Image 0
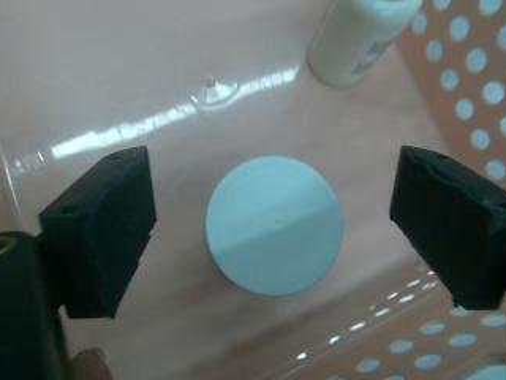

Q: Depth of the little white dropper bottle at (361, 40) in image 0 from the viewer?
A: Approximately 13.4 cm.
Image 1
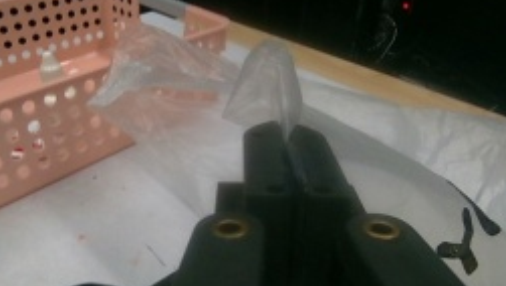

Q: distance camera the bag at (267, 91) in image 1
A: Depth: 14.0 cm.
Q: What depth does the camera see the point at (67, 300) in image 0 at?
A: I'd estimate 7.3 cm.
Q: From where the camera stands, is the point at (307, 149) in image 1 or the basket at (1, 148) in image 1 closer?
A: The point at (307, 149) in image 1 is closer to the camera.
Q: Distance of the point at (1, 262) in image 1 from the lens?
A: 26.5 cm or so.
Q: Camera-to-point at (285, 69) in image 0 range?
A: Roughly 16.8 cm from the viewpoint.
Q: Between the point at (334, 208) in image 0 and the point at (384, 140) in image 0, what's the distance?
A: Close to 8.3 cm.
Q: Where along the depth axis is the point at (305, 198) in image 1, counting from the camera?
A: Estimated at 7.8 cm.
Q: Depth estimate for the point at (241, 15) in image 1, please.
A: The point at (241, 15) in image 1 sits about 162.7 cm away.
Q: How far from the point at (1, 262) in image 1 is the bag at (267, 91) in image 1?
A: ~22.2 cm
